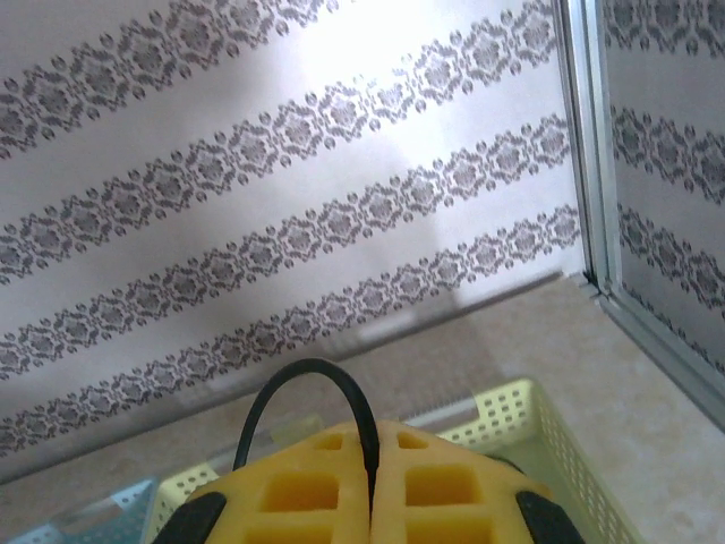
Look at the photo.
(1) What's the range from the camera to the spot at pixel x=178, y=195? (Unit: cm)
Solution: 56.4cm
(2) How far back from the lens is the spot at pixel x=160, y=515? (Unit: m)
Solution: 0.485m
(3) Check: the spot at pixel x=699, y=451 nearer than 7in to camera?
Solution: no
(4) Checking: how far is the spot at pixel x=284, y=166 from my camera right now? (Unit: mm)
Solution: 561mm
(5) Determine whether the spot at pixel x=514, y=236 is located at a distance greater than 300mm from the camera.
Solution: yes
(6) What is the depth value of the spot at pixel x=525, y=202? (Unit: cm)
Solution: 61.9cm
